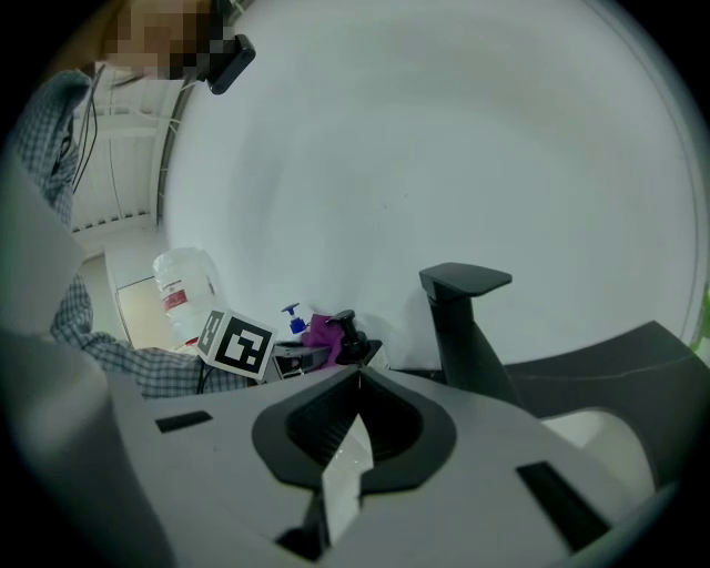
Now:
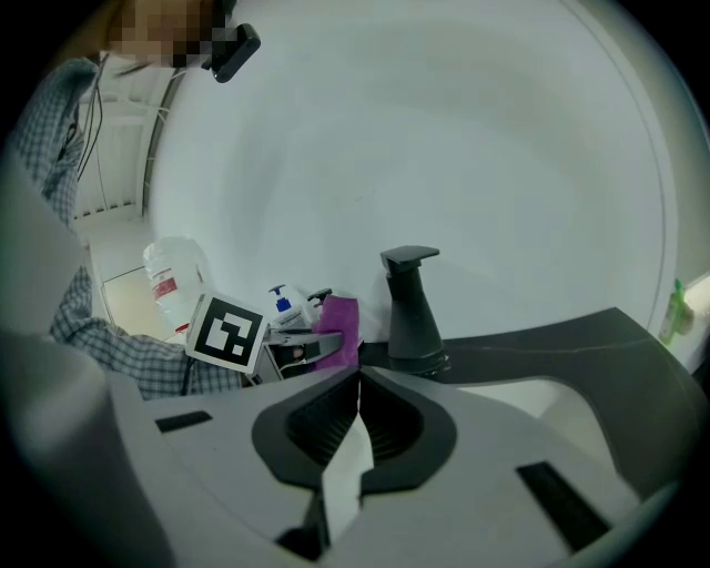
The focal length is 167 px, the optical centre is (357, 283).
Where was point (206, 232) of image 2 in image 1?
[217, 243]
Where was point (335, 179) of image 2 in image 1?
[356, 182]
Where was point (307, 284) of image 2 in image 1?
[324, 303]
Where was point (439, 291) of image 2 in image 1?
[482, 313]
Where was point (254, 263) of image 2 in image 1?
[265, 278]
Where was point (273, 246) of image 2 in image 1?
[285, 260]
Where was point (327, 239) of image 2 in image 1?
[348, 252]
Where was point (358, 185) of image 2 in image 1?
[385, 189]
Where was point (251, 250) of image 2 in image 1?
[262, 263]
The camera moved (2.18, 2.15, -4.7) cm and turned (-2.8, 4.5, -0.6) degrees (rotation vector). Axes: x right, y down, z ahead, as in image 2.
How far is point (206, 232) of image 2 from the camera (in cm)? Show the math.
Match in image 1: (217, 243)
Lens distortion: too large to triangulate
Depth ≈ 52.7 cm
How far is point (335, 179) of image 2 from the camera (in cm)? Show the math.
Match in image 1: (356, 182)
Lens distortion: too large to triangulate
Depth ≈ 27.3 cm
